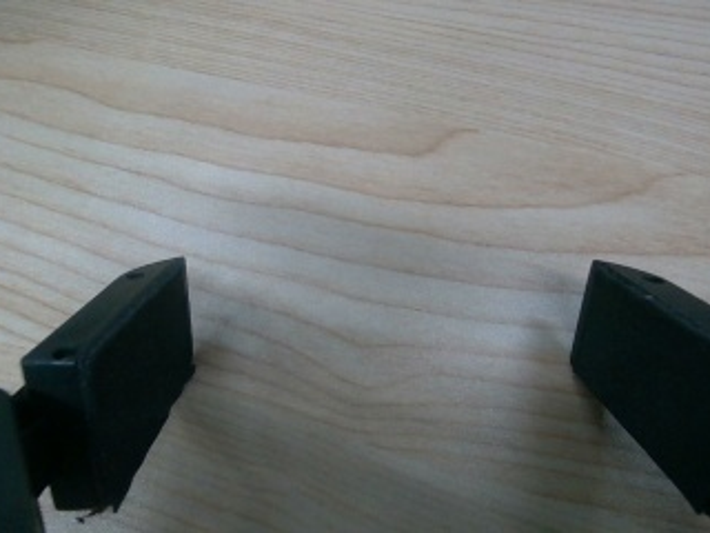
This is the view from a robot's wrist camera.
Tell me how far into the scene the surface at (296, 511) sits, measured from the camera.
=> Estimated at 9 centimeters.
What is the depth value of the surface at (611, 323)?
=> Approximately 8 centimeters.
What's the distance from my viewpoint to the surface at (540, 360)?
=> That's 10 centimeters.
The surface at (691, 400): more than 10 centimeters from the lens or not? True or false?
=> false
